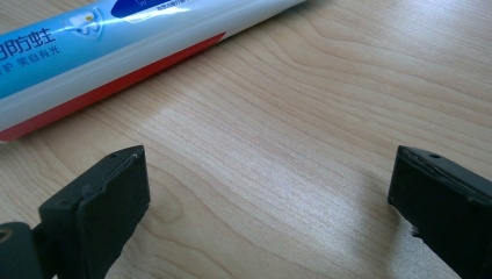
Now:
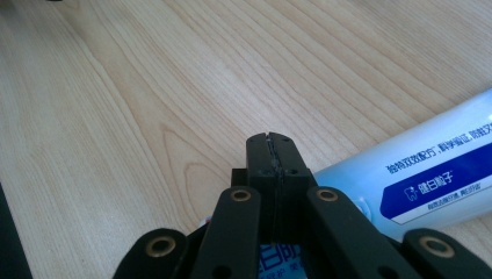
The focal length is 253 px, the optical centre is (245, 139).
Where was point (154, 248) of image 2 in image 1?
on the gripper
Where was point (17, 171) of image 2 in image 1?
out of view
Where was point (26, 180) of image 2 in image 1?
out of view
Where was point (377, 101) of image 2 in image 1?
out of view
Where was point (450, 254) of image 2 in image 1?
on the gripper
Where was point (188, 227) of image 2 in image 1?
out of view
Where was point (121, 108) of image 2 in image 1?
out of view
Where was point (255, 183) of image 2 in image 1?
on the gripper
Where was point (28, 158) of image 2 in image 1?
out of view
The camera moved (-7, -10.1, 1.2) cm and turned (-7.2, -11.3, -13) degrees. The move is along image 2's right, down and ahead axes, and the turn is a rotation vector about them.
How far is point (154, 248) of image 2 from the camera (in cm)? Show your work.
Match in image 1: it moves with the camera, so can't triangulate
Depth ≈ 5.6 cm
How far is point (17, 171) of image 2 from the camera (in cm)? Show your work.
Match in image 1: out of view, so can't triangulate
Depth ≈ 15.6 cm
